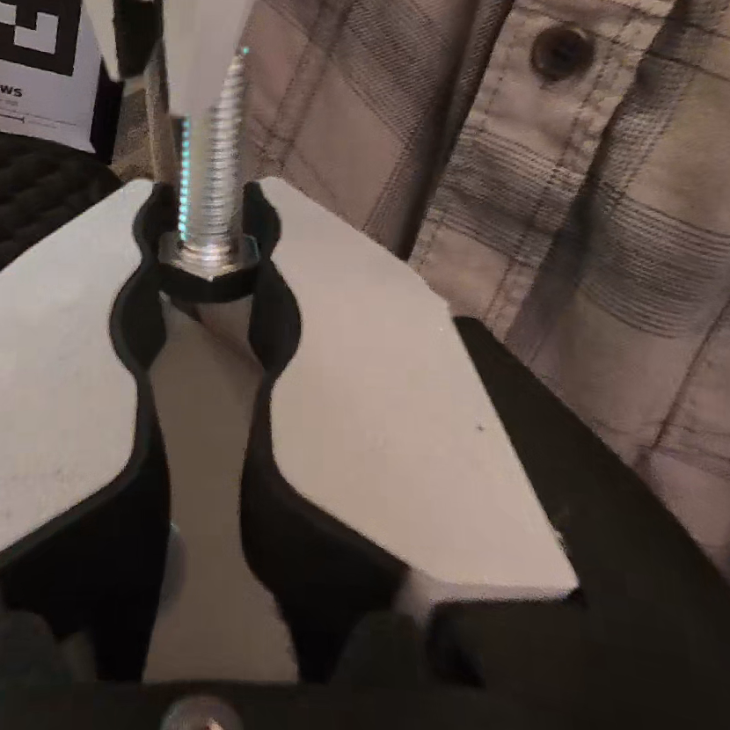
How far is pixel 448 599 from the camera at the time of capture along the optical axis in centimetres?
6.9

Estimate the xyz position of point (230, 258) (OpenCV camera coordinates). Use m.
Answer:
(-0.021, -0.017, 0.107)

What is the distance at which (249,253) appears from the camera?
0.109 metres

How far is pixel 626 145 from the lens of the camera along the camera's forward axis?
170mm

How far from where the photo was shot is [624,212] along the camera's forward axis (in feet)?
0.576

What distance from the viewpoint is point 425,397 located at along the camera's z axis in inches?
3.41

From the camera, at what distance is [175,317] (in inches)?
10.96

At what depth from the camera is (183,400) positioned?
0.254 m

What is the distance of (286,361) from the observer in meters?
0.091

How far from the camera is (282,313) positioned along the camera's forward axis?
96 millimetres
